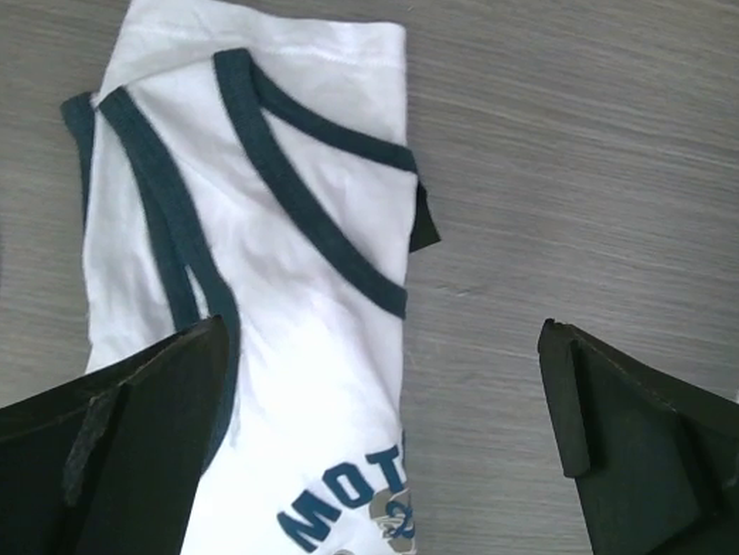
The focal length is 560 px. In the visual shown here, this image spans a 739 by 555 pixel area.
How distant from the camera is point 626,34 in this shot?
311 millimetres

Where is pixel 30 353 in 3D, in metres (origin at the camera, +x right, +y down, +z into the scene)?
(-0.179, 0.040, 0.300)

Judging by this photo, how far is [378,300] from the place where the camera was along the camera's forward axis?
0.932ft

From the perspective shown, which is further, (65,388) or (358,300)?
(358,300)

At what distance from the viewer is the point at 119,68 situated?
0.878 ft

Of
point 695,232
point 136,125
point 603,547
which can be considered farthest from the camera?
point 695,232

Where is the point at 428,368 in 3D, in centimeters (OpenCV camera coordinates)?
(3.5, 5.3, 32.4)

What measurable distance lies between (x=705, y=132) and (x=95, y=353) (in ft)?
1.190

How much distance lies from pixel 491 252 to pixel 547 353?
0.566 feet

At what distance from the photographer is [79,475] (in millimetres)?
83

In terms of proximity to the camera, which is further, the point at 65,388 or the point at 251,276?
the point at 251,276

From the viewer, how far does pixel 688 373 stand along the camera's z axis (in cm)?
34.3

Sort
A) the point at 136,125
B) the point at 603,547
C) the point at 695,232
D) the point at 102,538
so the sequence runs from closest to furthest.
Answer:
the point at 102,538
the point at 603,547
the point at 136,125
the point at 695,232

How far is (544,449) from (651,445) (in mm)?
271

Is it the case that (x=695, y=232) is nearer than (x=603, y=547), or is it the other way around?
(x=603, y=547)

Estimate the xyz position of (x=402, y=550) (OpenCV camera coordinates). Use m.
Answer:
(0.019, 0.151, 0.309)

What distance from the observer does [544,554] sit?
1.148ft

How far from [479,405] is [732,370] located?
0.171m

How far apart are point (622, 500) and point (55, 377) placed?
295 millimetres

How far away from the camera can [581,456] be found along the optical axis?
0.401 feet

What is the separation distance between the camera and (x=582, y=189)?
32.0 cm

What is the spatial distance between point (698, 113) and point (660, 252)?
0.284 ft

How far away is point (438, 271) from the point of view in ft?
1.040
